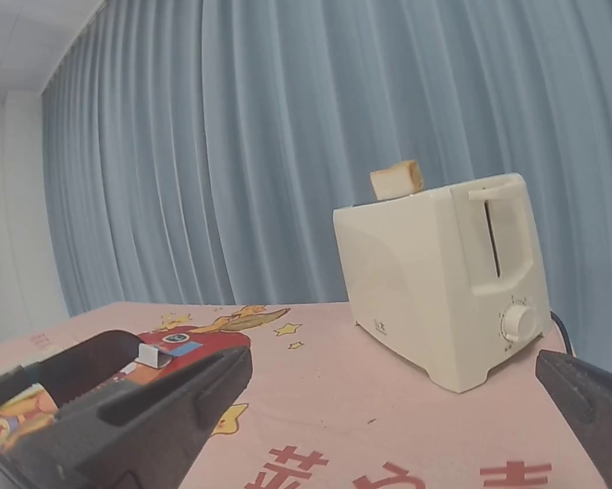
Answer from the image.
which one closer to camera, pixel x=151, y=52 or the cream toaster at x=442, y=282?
the cream toaster at x=442, y=282

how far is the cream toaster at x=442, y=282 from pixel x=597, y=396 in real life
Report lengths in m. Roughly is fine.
0.14 metres

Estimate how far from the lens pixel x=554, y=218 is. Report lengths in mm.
658 millimetres

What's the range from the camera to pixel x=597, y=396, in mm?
53 millimetres

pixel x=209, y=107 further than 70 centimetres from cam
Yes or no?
yes

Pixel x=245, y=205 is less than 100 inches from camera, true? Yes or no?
yes

